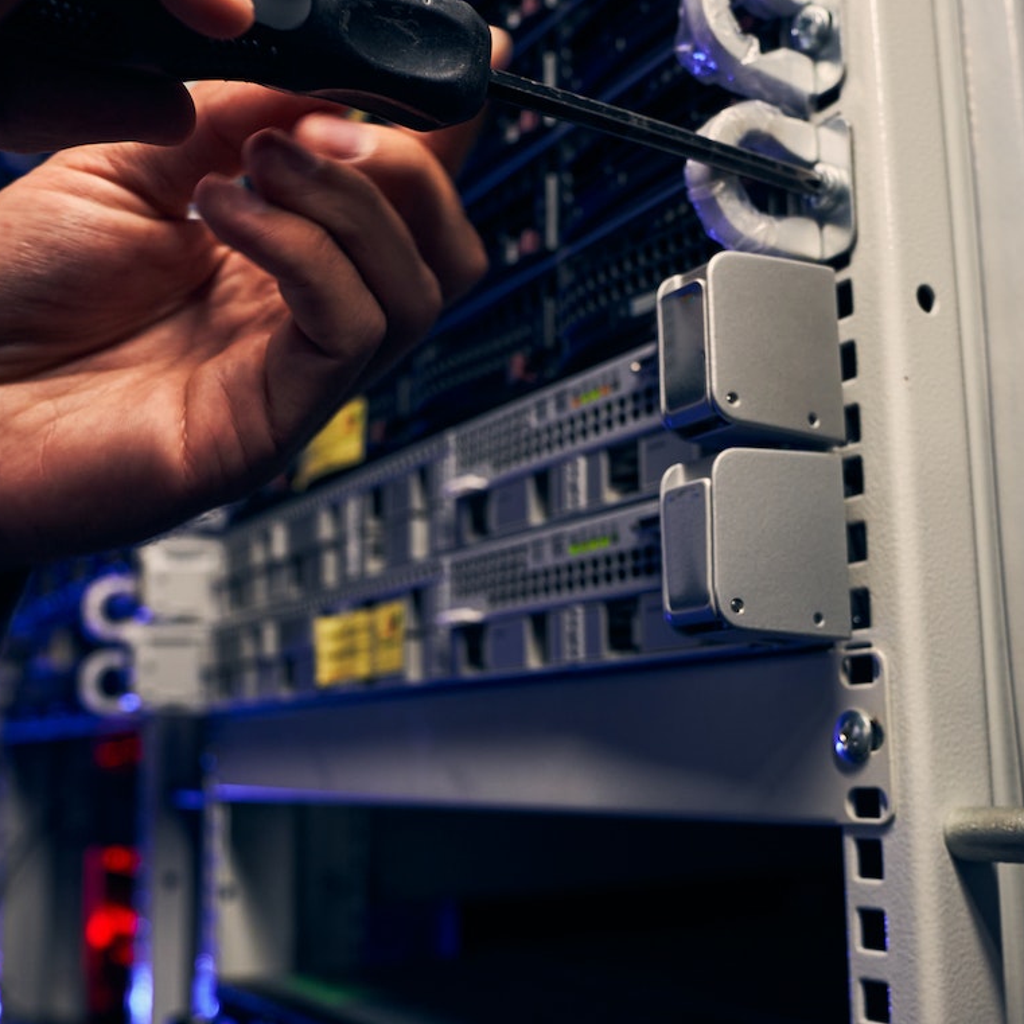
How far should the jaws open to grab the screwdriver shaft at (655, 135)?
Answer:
0.006m
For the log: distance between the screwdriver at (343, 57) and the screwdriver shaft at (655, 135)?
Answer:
0.079m
